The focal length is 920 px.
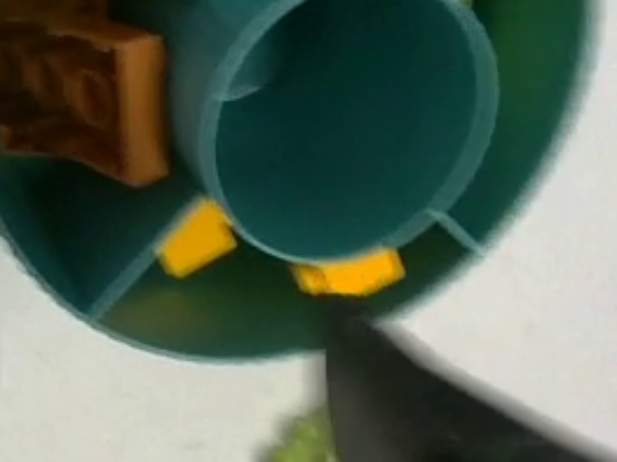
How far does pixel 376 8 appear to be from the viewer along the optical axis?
0.21m

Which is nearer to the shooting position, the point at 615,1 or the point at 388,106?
the point at 388,106

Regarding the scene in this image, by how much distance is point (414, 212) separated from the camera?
0.669 ft

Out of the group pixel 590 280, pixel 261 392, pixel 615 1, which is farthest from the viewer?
pixel 590 280

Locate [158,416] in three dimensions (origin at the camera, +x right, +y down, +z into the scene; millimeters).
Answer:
(-59, 72, 357)

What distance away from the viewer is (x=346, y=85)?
0.23 metres

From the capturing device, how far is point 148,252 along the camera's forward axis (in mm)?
209

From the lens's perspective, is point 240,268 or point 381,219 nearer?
point 381,219

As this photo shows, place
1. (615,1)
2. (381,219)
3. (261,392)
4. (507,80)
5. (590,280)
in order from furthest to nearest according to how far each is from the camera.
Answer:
(590,280) > (261,392) > (615,1) > (507,80) > (381,219)

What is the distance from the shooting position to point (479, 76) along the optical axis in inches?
7.59

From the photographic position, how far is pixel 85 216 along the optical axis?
0.765ft

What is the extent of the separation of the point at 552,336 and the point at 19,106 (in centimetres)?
28.5

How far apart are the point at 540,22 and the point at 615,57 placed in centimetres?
13.5

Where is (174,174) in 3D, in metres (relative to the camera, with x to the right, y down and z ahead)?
(-0.031, -0.013, 0.214)

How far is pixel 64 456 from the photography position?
349mm

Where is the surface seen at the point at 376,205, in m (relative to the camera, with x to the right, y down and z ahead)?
(0.015, -0.006, 0.210)

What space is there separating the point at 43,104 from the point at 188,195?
41mm

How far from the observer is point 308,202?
0.21m

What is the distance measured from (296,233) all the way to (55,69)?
0.214ft

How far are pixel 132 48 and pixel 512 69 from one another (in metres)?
0.11

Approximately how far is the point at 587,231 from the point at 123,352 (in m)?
0.20

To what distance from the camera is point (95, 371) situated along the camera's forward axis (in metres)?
0.34
